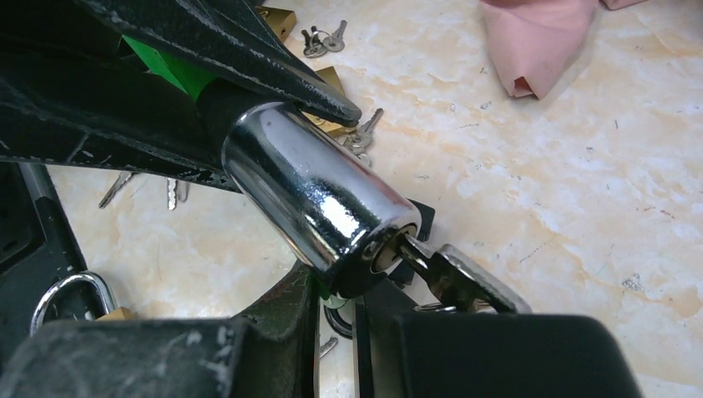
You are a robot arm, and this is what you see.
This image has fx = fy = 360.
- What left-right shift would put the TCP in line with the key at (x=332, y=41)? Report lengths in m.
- 0.013m left
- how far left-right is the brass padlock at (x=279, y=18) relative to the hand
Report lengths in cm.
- 6.5cm left
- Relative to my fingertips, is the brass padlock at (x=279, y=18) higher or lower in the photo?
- higher
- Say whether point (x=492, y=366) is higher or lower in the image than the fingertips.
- lower
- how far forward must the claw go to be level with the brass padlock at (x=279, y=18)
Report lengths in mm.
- 279mm
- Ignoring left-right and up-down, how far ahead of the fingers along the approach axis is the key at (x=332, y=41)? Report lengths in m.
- 0.252m
